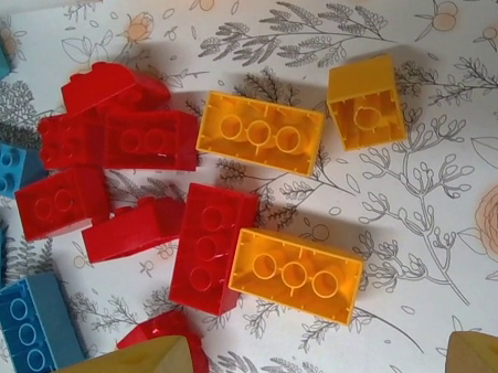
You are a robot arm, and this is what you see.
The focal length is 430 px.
What forward advance puts the fingertips level with the red plastic bricks (meters)?
Measured along the approach axis, the fingertips are short of the red plastic bricks by 0.121 m.
Which way should I jog the tool to line it up with the red plastic bricks, left or right?
Horizontally, the red plastic bricks is offset from the gripper to the left.
